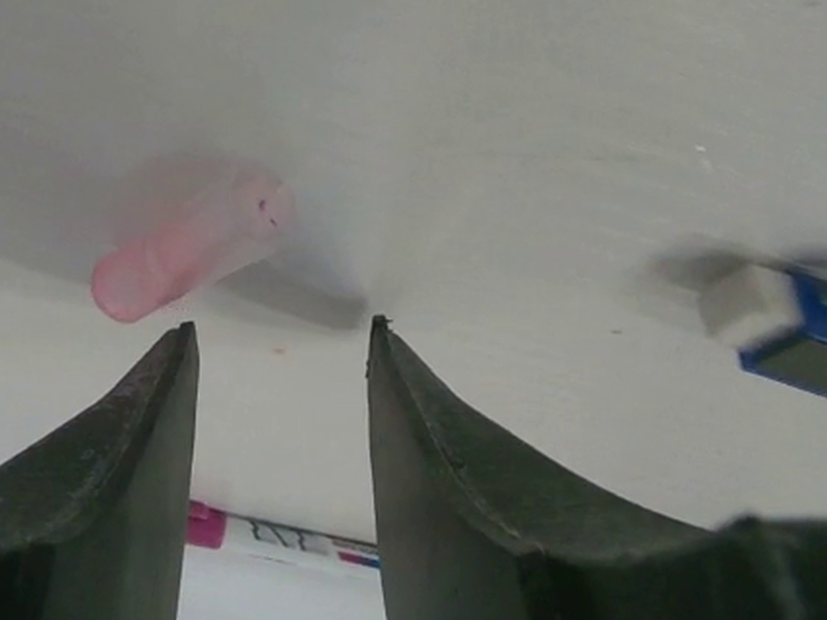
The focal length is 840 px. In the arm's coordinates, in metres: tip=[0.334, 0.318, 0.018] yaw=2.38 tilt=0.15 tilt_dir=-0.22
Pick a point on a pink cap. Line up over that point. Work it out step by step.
Pink cap: pixel (190, 248)
Where the gripper would land: (286, 313)
Error right in the picture ≈ -0.015 m
Error up in the picture ≈ 0.019 m
Picture right, in the arm's axes = (cos(yaw), sin(yaw)) = (cos(2.38), sin(2.38)) = (-0.724, 0.690)
Picture up, in the arm's axes = (-sin(yaw), cos(yaw)) = (-0.690, -0.724)
Move = error right × picture right + error up × picture up = -0.015 × (-0.724, 0.690) + 0.019 × (-0.690, -0.724) = (-0.002, -0.024) m
New position = tip + move = (0.334, 0.318) + (-0.002, -0.024) = (0.332, 0.294) m
Distance to move = √((-0.002)² + (-0.024)²) = 0.024 m
Lined up before the move (within 0.02 m)? 0.024 ≥ 0.02, so no
